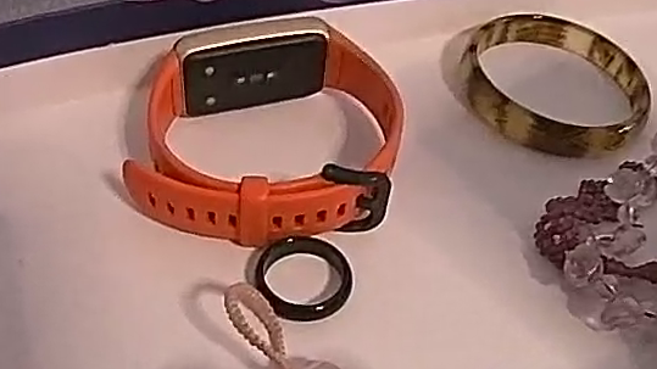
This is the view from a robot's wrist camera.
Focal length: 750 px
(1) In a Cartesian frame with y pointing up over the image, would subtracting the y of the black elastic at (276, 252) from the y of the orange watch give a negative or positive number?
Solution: positive
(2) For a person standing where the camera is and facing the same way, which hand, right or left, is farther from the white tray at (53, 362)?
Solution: right
